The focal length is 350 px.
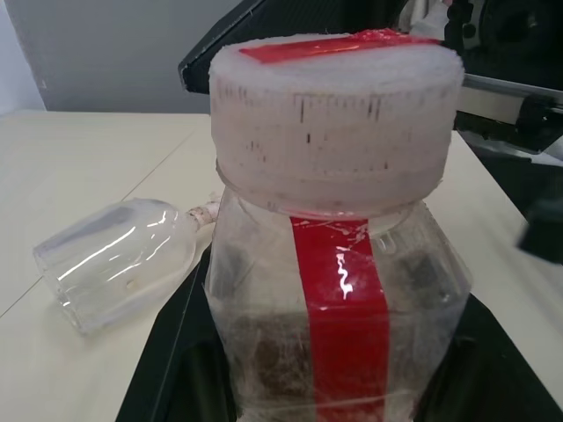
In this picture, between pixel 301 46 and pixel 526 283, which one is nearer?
pixel 301 46

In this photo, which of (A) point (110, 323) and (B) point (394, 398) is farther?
(A) point (110, 323)

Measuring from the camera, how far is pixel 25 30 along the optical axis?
2.296 feet

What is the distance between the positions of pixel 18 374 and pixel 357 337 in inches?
9.62

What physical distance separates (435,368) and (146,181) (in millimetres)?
408

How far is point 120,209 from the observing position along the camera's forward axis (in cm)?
23.5

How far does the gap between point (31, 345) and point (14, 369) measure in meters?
0.017

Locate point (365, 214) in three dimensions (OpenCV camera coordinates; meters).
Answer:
(0.014, 0.000, 0.058)

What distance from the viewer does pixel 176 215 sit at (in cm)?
24.2

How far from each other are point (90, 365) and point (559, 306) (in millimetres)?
327

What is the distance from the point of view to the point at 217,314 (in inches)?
2.41

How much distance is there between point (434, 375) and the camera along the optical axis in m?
0.061

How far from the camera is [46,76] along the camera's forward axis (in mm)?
746

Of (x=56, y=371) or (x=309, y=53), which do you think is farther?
(x=56, y=371)

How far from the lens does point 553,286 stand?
0.869 ft

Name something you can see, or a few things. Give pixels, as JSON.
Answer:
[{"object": "wine glass", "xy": [119, 259]}]

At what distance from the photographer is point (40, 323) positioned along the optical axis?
24.2cm

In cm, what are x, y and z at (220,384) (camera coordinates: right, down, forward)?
(-1.1, 3.1, 6.3)
